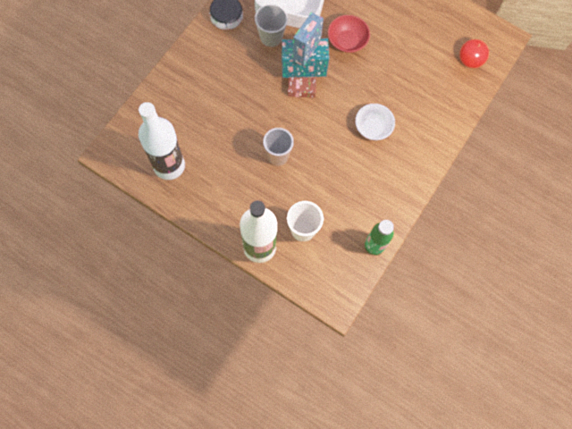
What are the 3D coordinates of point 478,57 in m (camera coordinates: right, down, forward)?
(0.484, -0.394, 1.634)

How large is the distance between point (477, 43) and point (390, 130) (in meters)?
0.321

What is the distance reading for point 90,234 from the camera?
2.299 metres

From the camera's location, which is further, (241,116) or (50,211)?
(50,211)

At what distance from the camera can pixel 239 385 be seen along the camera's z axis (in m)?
2.159

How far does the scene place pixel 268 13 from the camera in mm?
1658

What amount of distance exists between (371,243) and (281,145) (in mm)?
331

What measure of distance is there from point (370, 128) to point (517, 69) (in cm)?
119.5

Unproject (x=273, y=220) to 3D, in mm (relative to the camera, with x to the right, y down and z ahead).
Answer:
(-25, 12, 1349)

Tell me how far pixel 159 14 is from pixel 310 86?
118.0 cm

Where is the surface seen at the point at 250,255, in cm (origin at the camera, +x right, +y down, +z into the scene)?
(-7.9, 9.2, 147.6)

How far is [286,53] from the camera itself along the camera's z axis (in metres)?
1.562

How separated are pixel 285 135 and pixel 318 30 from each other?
0.823 ft

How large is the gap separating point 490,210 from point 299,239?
110.9 centimetres

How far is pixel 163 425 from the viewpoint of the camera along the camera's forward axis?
6.946ft

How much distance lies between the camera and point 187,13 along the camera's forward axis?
2571mm

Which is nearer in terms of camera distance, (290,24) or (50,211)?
(290,24)

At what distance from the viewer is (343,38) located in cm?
170.2

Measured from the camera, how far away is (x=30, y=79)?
8.102 ft

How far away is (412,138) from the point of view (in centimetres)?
162.7
